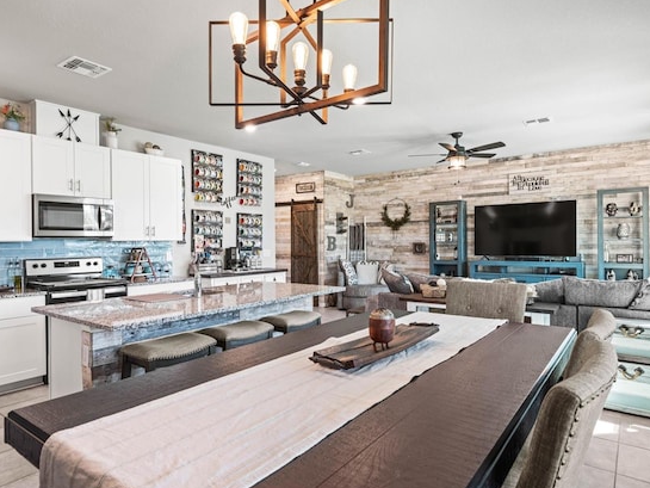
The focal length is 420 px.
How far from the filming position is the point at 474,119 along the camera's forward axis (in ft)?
16.5

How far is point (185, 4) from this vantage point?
261 cm

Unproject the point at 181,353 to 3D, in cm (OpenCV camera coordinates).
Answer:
(-81, 62, 238)

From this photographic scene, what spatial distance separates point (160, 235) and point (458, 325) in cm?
400

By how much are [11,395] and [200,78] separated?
327 cm

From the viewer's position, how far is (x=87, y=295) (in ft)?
13.3

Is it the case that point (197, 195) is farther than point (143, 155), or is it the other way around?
point (197, 195)

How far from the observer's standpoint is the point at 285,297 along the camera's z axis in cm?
304

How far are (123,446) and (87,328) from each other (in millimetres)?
1607

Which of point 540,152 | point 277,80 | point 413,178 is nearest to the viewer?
point 277,80

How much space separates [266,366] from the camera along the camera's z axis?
5.02 feet

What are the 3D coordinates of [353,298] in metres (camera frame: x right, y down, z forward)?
(0.53, 1.03, 7.93)

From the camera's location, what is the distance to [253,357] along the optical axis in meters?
1.66

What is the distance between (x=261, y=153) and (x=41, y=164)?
10.5ft

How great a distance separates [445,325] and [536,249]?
5465 millimetres

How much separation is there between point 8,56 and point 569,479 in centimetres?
425

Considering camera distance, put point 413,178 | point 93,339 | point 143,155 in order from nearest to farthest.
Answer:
point 93,339, point 143,155, point 413,178

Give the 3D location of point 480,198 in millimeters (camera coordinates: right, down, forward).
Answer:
(2827, -827, 7723)

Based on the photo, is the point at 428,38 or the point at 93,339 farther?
the point at 428,38

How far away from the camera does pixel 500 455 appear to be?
3.23 feet

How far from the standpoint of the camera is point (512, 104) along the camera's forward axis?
450 centimetres

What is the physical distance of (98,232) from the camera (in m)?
4.50

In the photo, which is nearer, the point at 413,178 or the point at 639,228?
the point at 639,228
